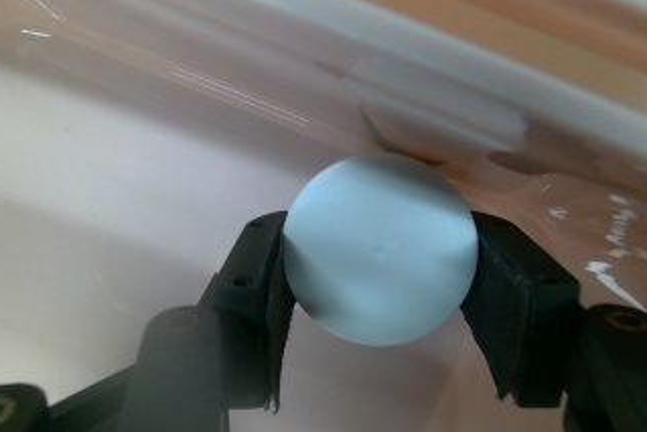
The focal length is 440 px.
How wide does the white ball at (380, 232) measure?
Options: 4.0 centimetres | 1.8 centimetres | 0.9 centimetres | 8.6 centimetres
4.0 centimetres

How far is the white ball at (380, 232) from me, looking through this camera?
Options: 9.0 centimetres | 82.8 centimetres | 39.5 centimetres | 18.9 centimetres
9.0 centimetres

